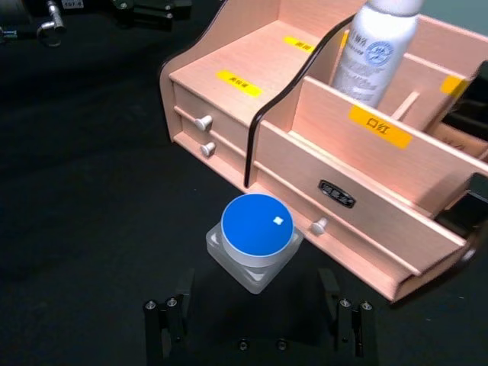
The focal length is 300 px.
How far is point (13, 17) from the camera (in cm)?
26.2
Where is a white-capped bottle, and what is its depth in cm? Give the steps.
Pixel: (383, 27)
Edge pixels: (350, 31), (402, 56)
Apparent size = √((402 - 350)² + (56 - 31)²) = 58 px
True size ≈ 4.2 cm
Depth = focal length · true size / apparent size = 300 · 4.2 / 58 = 21.7 cm
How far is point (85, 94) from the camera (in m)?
0.387
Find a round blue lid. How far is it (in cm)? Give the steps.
Pixel: (256, 220)
Edge pixels: (222, 224), (293, 224)
Apparent size = 293 - 222 = 71 px
True size ≈ 5.2 cm
Depth = focal length · true size / apparent size = 300 · 5.2 / 71 = 22.0 cm
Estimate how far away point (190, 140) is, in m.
0.336
